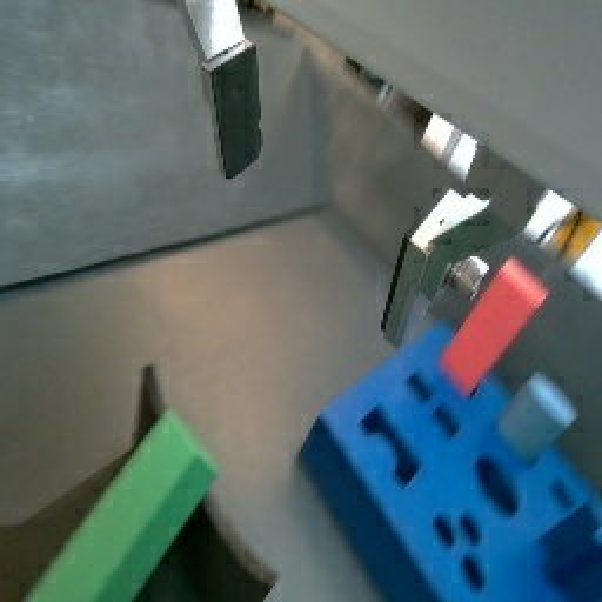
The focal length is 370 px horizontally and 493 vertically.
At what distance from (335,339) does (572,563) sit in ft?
0.829

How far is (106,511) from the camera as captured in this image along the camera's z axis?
6.95 inches

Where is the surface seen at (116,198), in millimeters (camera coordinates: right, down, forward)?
(-178, -77, 365)

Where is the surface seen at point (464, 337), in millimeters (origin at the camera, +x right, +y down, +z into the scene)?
(175, 28, 375)

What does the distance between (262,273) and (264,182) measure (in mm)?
121

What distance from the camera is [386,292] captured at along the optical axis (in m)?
0.539

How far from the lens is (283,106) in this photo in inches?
21.75

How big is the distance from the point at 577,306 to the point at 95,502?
1.727ft

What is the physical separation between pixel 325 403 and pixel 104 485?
20.4 centimetres

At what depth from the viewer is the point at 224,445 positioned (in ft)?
0.985

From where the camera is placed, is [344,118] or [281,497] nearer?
[281,497]

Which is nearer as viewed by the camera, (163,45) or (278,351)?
(278,351)

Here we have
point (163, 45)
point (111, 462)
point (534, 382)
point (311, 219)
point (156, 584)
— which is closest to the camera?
point (156, 584)

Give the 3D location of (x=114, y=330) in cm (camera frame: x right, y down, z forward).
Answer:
(-15.9, 1.9, 32.2)

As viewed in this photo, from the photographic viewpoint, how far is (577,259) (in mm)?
473

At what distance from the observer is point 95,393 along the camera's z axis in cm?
28.2

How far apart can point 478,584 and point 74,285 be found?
37.9 cm

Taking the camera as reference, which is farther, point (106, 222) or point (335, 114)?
point (335, 114)

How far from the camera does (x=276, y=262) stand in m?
0.477

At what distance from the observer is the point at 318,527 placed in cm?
29.1

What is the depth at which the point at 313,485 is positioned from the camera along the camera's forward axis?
0.311 m

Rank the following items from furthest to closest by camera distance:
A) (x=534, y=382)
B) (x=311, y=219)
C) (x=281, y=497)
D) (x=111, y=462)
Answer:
1. (x=311, y=219)
2. (x=534, y=382)
3. (x=281, y=497)
4. (x=111, y=462)

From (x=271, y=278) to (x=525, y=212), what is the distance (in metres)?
0.381
